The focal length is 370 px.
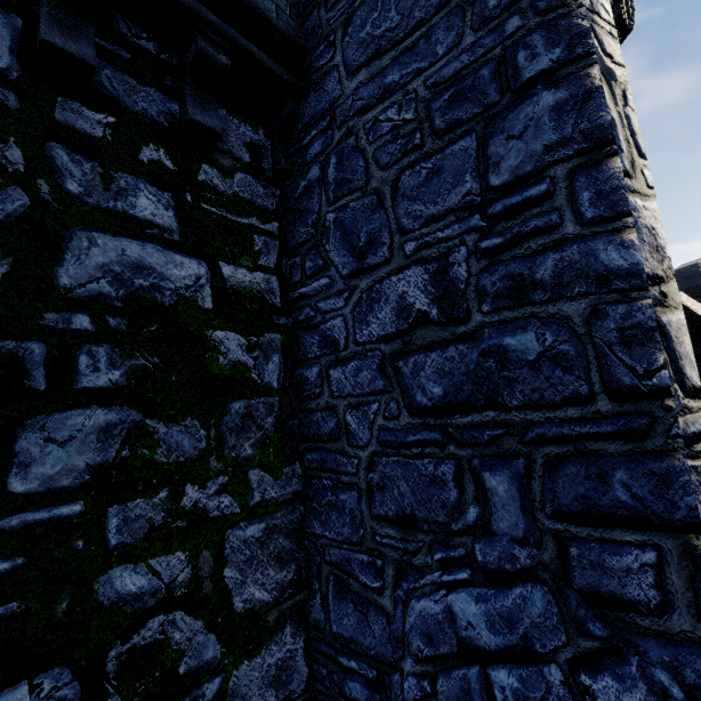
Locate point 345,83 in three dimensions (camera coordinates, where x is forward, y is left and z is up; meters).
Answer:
(3.56, 0.05, 2.58)

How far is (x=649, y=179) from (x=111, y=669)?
449cm

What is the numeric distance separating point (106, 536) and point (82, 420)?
773 millimetres

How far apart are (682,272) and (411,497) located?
86.3 ft

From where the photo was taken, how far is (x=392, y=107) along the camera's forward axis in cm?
314

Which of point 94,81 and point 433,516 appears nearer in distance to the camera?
point 433,516

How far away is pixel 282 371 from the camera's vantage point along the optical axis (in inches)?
144

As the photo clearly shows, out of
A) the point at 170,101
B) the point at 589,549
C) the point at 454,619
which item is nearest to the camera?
the point at 589,549

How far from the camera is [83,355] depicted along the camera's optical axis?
2456 millimetres

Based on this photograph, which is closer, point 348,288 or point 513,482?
point 513,482

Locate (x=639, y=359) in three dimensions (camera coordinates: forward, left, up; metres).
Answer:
(1.96, -1.54, -0.05)

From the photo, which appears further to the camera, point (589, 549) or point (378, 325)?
point (378, 325)

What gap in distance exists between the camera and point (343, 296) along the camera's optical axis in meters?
3.38

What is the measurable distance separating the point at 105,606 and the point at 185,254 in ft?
8.53

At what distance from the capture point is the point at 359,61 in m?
3.45

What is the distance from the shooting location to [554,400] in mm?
2155

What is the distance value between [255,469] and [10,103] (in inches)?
124

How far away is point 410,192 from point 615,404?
2.07 meters

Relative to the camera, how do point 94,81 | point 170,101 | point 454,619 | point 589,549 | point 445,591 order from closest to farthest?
point 589,549 → point 454,619 → point 445,591 → point 94,81 → point 170,101

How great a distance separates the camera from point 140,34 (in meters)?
3.18

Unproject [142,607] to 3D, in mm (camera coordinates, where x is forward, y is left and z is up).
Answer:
(2447, 1412, -1743)

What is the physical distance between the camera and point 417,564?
2683 mm

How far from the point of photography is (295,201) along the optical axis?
13.0 feet
